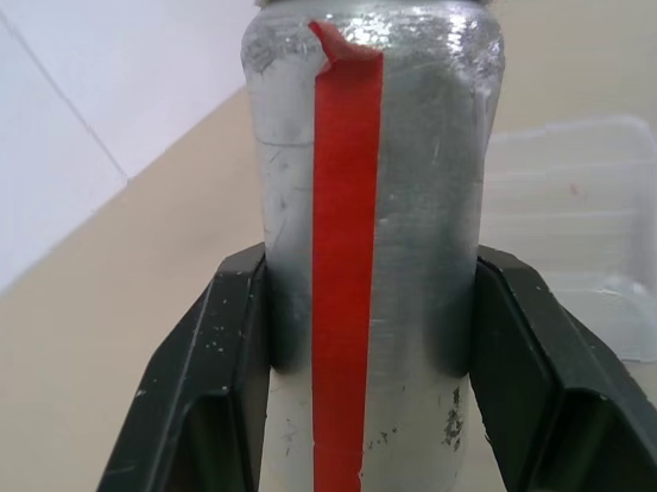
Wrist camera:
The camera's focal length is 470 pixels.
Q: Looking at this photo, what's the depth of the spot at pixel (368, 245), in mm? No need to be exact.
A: 68
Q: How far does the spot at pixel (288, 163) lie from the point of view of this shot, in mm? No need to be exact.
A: 71
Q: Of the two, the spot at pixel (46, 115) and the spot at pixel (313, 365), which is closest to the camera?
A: spot at pixel (313, 365)
